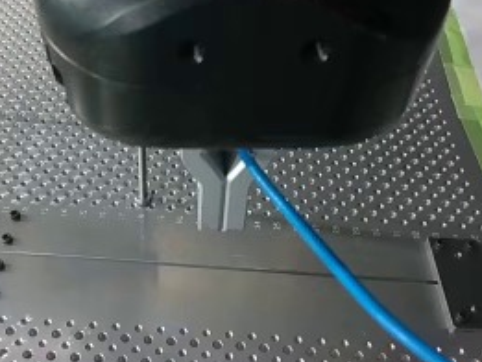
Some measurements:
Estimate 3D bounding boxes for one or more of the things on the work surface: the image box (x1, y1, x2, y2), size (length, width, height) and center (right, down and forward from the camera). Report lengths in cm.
thin metal rod: [137, 146, 150, 207]; [2.7, 0.9, 5.3]; [-10.0, -0.2, 57.0] cm

